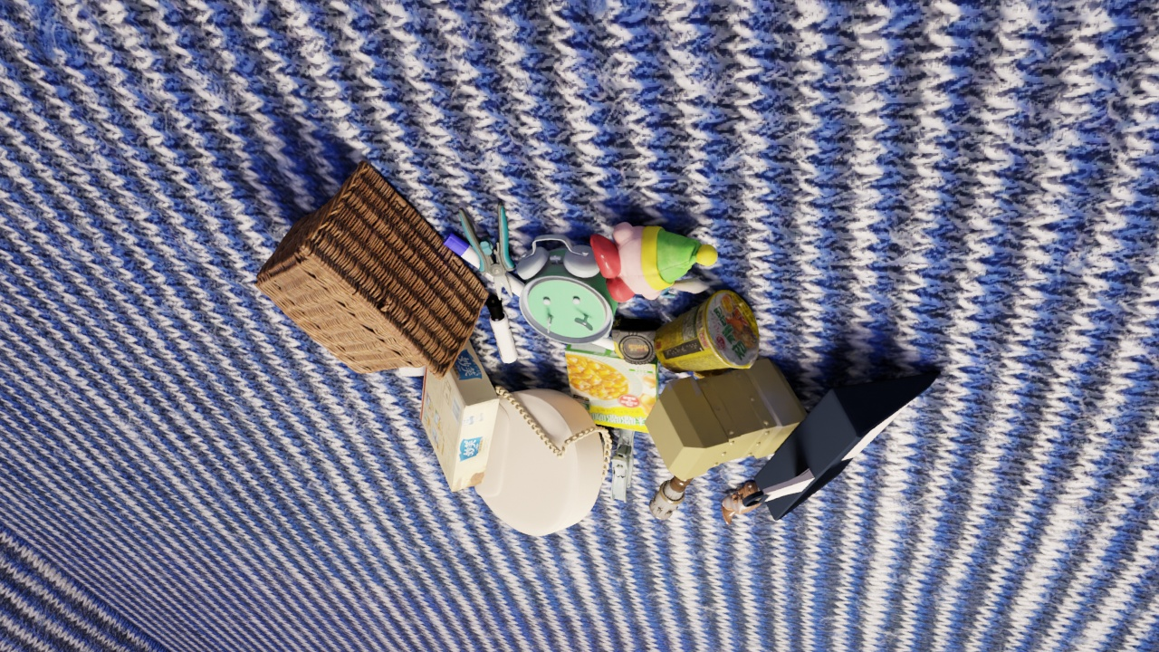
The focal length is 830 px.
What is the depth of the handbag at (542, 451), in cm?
124.8
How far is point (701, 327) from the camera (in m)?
1.000
